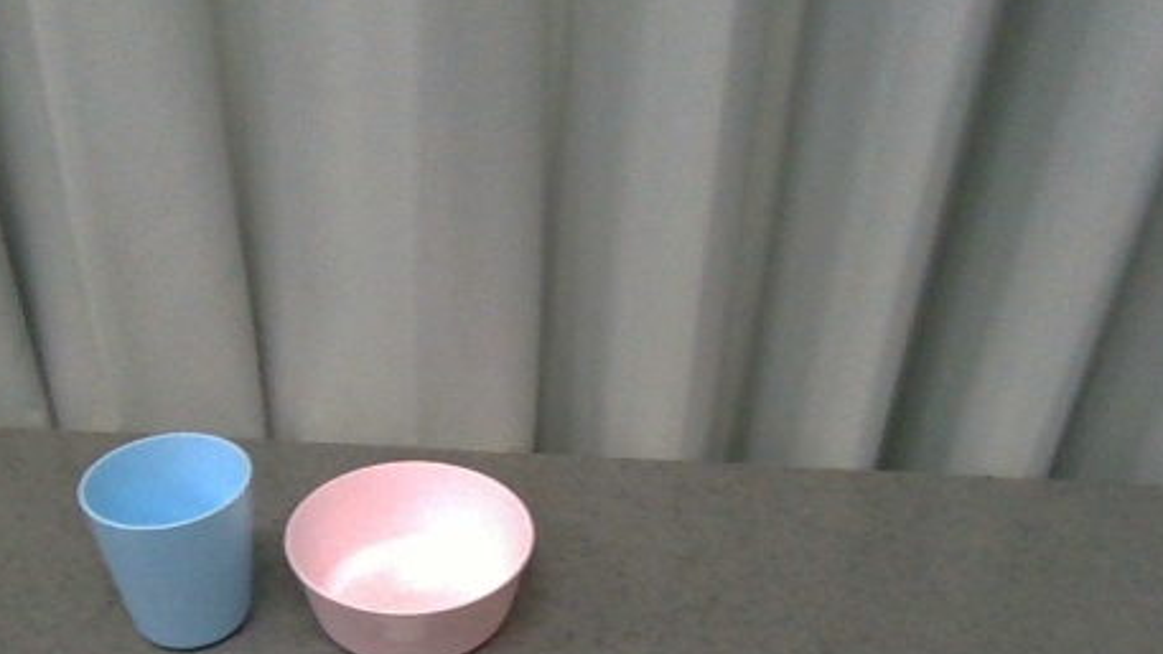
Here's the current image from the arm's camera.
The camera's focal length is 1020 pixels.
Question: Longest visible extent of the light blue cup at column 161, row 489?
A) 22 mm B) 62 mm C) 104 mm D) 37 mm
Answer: C

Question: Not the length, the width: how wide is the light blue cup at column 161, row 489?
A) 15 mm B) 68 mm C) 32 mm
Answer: B

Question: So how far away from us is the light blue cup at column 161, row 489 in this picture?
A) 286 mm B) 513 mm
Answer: B

